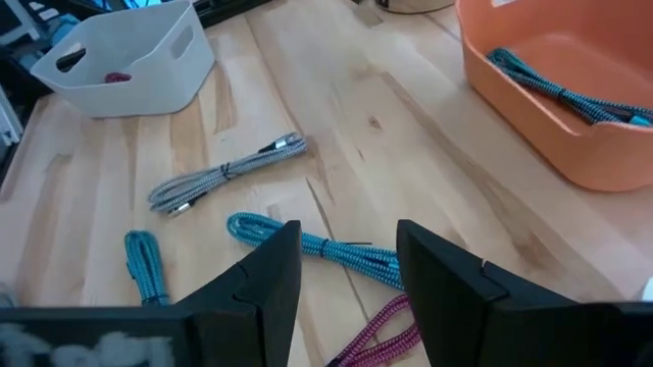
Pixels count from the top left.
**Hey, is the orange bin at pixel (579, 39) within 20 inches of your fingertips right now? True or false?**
true

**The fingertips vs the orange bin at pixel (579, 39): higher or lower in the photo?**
lower

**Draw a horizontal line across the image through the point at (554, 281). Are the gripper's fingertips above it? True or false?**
true

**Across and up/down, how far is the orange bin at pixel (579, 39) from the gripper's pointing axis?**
right: 9.3 inches and up: 2.9 inches

